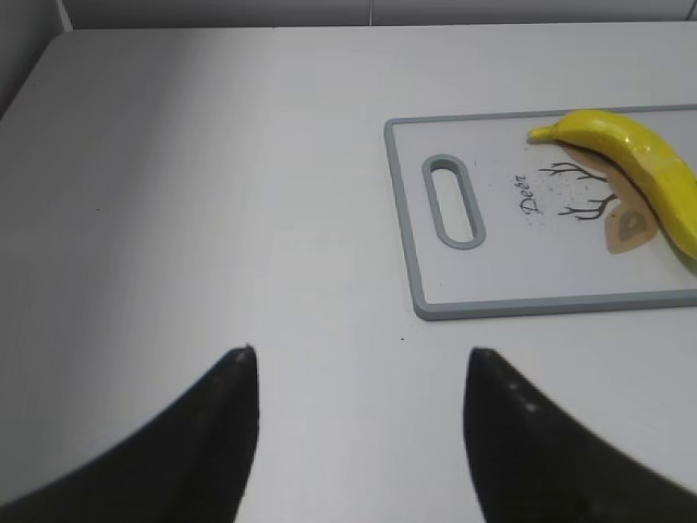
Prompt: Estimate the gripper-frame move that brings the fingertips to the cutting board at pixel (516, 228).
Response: right 13.2 centimeters, down 6.8 centimeters, forward 31.6 centimeters

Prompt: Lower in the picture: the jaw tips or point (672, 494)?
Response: point (672, 494)

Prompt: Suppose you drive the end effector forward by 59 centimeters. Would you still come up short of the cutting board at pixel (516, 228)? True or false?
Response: false

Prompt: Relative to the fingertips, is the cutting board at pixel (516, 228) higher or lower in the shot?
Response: higher

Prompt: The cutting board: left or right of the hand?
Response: right

